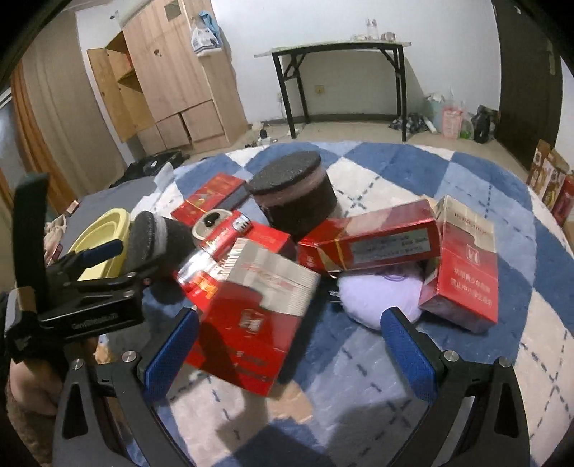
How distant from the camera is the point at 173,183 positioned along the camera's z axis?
0.438 meters

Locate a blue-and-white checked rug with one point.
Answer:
(394, 377)

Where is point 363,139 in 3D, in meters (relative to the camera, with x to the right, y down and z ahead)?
(0.547, -0.739, 1.422)

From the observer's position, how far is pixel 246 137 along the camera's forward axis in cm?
182.7

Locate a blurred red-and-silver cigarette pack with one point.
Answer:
(251, 315)

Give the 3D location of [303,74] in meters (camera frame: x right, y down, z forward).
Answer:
(0.135, -1.436, 1.511)

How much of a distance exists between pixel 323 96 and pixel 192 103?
1.139m

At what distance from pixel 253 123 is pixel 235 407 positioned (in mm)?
2277

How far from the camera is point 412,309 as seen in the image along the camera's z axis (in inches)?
4.67

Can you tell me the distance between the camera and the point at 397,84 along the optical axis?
4.201ft

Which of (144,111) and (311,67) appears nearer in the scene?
(311,67)

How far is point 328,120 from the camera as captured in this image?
1772mm

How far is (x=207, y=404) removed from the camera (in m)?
0.127

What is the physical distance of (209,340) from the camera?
0.114 meters

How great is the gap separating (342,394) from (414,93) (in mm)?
2086

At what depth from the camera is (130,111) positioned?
1.576 metres

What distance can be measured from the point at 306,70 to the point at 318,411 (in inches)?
81.84

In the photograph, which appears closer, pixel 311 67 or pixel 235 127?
pixel 311 67

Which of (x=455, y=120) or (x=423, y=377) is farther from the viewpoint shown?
(x=455, y=120)
